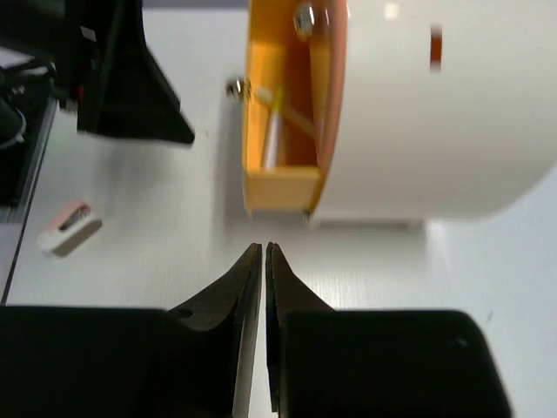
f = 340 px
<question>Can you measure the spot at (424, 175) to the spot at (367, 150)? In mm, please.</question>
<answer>Around 51 mm.</answer>
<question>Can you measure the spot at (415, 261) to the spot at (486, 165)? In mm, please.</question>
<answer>Around 196 mm.</answer>
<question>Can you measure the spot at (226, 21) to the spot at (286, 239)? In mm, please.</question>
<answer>Around 397 mm.</answer>
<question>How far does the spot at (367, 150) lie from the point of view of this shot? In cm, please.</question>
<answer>About 22.3 cm from the camera.</answer>
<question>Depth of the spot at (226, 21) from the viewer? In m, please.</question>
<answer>It's about 0.565 m away.</answer>
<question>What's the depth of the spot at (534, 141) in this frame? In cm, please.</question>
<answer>The camera is 23.0 cm from the spot at (534, 141).</answer>
